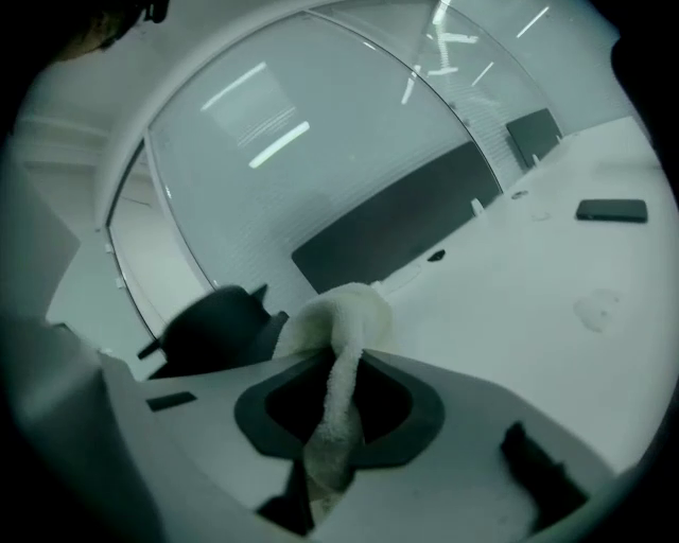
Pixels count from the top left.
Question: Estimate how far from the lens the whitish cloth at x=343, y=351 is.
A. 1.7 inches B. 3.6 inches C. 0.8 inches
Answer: B.

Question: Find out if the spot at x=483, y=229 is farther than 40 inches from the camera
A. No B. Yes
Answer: A.

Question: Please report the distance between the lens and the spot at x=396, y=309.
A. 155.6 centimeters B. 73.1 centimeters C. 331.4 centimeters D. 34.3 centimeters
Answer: D.

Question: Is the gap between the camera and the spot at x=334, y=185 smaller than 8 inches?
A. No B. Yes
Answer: A.

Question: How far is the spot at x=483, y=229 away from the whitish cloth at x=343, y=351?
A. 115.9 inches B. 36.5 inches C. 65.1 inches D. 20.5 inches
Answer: D.

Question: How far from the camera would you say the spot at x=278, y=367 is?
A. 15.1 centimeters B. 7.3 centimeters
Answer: B.

